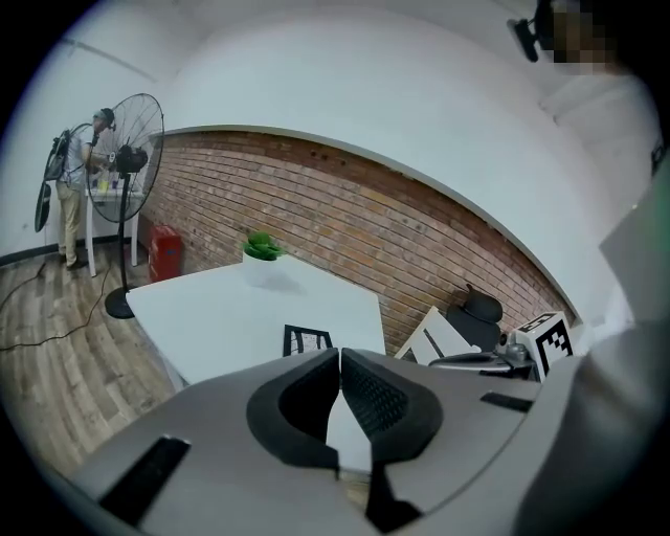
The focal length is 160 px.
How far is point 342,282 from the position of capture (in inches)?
34.27

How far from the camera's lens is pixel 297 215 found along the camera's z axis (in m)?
0.899

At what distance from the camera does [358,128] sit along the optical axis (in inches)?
25.00

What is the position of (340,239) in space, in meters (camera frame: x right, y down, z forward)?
(0.021, -0.175, 0.889)

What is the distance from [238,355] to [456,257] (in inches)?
42.68

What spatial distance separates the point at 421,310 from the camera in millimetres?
898

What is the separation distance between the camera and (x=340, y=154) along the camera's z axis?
0.797 meters

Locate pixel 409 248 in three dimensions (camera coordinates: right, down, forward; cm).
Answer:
(41.1, -12.1, 84.5)

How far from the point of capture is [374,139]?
0.638 metres

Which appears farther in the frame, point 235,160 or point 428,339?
point 235,160

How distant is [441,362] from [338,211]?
838 millimetres

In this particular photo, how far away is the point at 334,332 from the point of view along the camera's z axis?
430mm

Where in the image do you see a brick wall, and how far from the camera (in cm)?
[366, 230], 86.1 cm

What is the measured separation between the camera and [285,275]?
0.648 meters

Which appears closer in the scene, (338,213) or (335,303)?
(335,303)

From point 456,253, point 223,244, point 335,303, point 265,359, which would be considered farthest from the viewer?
point 223,244

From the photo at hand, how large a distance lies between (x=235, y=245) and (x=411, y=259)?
1.165 metres

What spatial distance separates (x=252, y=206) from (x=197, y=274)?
0.707 m
